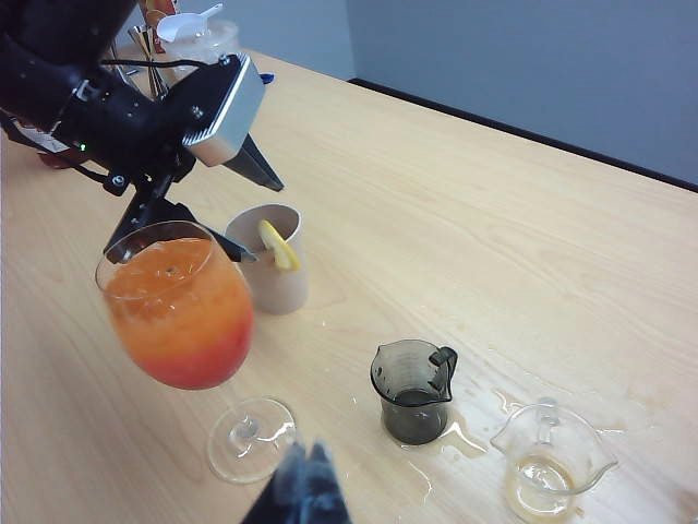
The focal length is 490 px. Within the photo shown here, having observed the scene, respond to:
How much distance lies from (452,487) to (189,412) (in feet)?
0.754

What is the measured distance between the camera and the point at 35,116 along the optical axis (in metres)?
0.297

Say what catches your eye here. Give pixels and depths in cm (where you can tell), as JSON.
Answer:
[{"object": "grey beaker", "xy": [413, 386]}, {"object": "goblet", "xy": [188, 317], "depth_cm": 26.7}, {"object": "paper cup", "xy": [275, 293], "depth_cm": 48.0}]

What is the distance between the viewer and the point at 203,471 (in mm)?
393

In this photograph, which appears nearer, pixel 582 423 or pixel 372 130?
pixel 582 423

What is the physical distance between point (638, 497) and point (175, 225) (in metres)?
0.354

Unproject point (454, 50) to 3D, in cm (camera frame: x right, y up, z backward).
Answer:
(39.8, 84.2, -200.3)

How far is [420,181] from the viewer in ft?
2.138

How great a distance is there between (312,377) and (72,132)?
267 mm

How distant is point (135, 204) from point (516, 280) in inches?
14.04

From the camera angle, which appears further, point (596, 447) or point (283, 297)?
point (283, 297)

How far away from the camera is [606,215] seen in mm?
554

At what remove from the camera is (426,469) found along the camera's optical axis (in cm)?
37.0

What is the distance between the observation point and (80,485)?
39.7 cm

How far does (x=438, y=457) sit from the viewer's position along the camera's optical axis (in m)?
0.376

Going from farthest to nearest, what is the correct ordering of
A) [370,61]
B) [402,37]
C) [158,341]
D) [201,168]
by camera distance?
[370,61] → [402,37] → [201,168] → [158,341]

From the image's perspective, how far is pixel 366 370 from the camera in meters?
0.442

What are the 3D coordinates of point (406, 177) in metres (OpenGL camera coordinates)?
(0.068, 0.111, -0.663)
